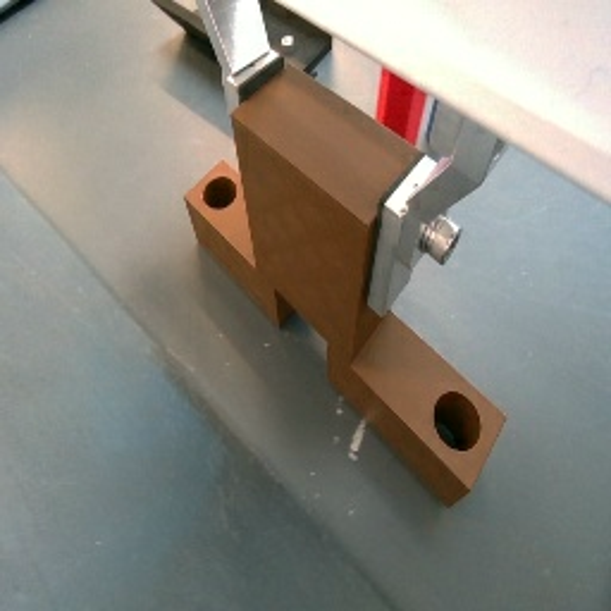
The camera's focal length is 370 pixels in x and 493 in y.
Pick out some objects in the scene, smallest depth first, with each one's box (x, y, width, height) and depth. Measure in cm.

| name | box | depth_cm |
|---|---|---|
| red and white object | [377, 69, 57, 81] | 16.8 |
| black plastic part | [153, 0, 179, 74] | 30.2 |

